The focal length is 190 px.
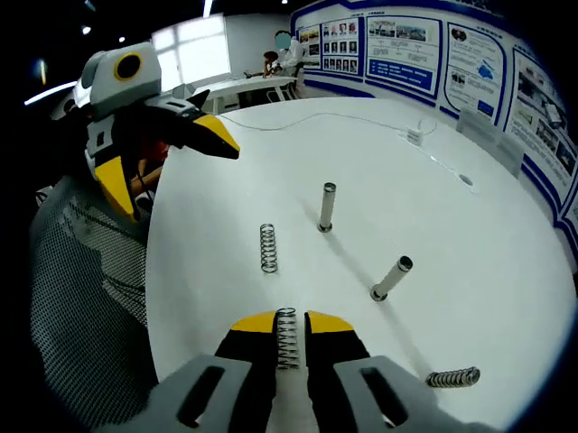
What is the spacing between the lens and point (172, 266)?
18.0cm

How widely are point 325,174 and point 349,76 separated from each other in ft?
10.611

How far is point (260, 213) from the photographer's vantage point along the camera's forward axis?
231 millimetres

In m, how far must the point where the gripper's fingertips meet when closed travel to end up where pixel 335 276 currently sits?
0.059

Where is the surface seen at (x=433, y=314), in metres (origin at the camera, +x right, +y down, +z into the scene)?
(0.137, 0.090, 0.132)

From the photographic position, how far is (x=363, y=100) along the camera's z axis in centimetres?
73.6

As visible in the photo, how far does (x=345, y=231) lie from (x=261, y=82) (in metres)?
2.143

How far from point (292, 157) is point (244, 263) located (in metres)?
0.217

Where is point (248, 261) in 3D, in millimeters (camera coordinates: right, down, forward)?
(-44, 39, 185)

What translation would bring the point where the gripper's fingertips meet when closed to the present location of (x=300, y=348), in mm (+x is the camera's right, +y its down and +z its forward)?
(2, 39, 2)

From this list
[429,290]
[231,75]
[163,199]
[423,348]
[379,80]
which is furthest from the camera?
[231,75]

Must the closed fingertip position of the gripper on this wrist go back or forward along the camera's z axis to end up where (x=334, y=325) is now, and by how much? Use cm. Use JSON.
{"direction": "back", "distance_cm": 4.1}

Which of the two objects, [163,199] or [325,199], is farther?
[163,199]

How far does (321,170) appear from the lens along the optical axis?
11.48 inches

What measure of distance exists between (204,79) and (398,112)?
4339 mm

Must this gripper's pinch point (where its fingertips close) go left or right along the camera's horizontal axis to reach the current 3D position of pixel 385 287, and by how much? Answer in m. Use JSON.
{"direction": "right", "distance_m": 0.071}

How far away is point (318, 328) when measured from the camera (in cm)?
8.4

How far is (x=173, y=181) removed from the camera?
0.298m

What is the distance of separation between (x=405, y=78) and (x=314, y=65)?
2.224m

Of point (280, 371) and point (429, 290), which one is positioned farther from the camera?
point (429, 290)

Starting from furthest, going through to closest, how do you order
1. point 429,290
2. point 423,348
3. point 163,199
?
point 163,199 > point 429,290 > point 423,348

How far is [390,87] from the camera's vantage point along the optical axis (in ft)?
5.926

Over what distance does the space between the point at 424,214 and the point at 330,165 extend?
0.551 ft

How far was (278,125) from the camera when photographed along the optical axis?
450 mm

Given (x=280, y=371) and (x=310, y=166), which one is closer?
(x=280, y=371)

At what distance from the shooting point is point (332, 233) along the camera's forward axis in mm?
206

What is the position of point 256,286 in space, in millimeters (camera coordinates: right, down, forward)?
(-33, 59, 167)
